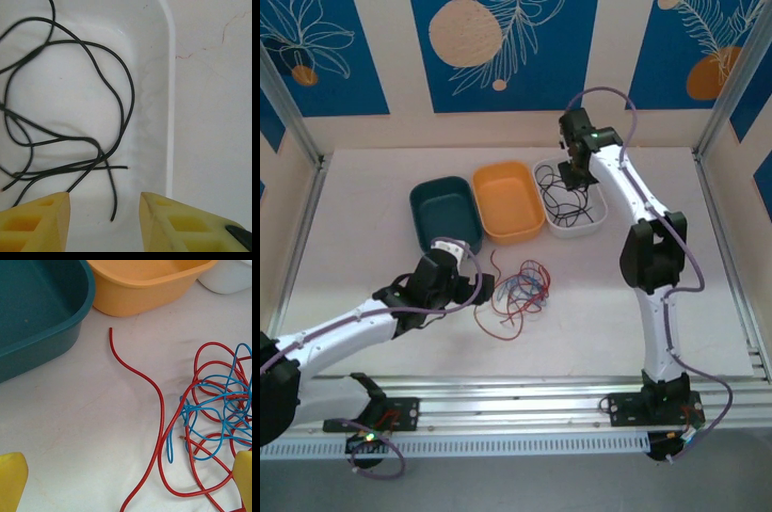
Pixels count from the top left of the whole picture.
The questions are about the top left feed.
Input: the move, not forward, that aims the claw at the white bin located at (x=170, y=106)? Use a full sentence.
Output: Before approaching the white bin located at (x=170, y=106), the arm must first move 5.1cm to the right and 1.3cm up.
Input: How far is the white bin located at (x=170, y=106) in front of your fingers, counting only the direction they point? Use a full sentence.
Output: The along-axis distance from the fingertips to the white bin located at (x=170, y=106) works out to 8.6cm.
